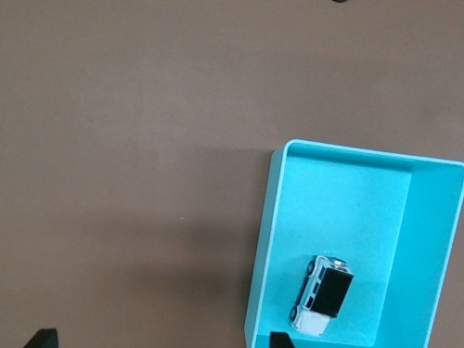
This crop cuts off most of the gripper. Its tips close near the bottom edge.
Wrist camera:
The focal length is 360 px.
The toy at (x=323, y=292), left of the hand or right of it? right
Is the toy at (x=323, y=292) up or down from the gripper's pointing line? down
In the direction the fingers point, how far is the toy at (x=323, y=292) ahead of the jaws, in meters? 0.347
